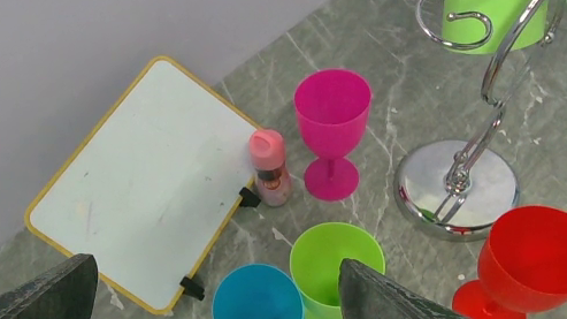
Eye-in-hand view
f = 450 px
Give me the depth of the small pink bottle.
523 millimetres.
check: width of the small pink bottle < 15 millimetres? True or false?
False.
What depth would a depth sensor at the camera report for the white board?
578 millimetres.
